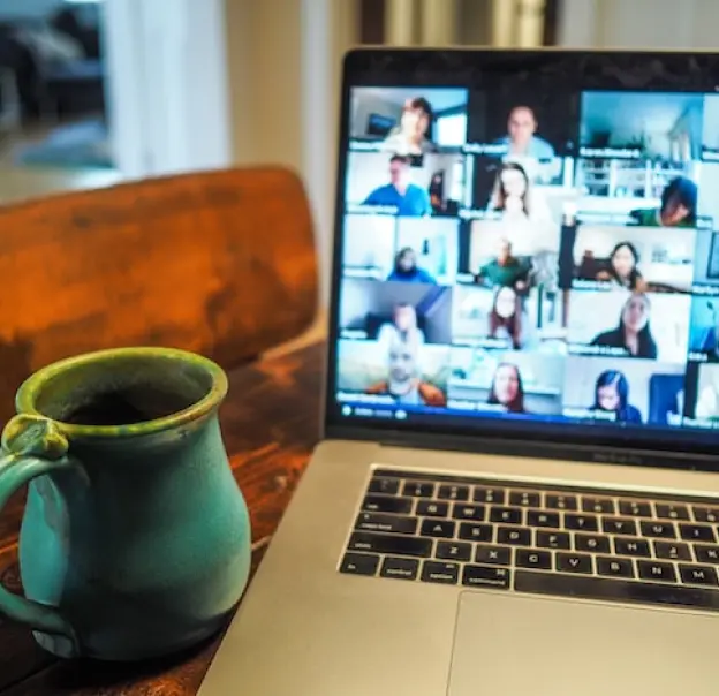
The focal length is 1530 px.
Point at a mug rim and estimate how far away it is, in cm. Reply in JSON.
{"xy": [128, 429], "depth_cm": 59.5}
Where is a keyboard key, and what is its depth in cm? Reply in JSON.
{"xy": [390, 544], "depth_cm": 70.2}
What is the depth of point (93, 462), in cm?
60.2
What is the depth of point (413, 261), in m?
0.789
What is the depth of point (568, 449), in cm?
78.0
